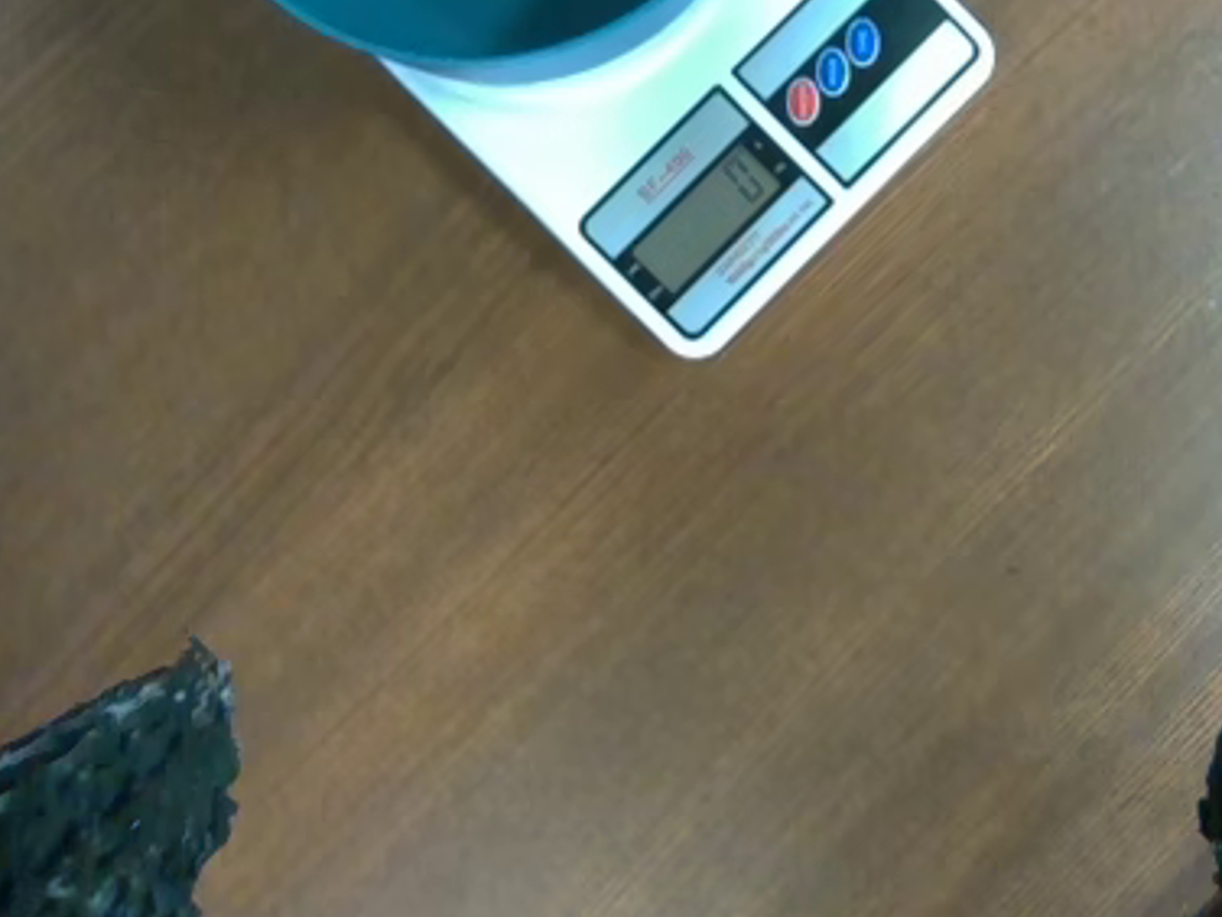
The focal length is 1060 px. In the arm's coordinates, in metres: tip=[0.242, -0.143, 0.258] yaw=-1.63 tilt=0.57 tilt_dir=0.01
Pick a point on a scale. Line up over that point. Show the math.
Scale: at (697, 154)
Spot straight below the gripper: (767, 551)
Gap right in the image ≈ -0.025 m
Gap up in the image ≈ 0.132 m
Image right, in the arm's axes = (cos(yaw), sin(yaw)) = (cos(-1.63), sin(-1.63)) = (-0.059, -0.998)
Image up, in the arm's axes = (-sin(yaw), cos(yaw)) = (0.998, -0.059)
Move = gap right × image right + gap up × image up = -0.025 × (-0.059, -0.998) + 0.132 × (0.998, -0.059) = (0.133, 0.017) m
New position = tip + move = (0.242, -0.143) + (0.133, 0.017) = (0.375, -0.126) m
Distance to move = √(0.133² + 0.017²) = 0.134 m
Already lined up (within 0.02 m)? 0.134 ≥ 0.02, so no
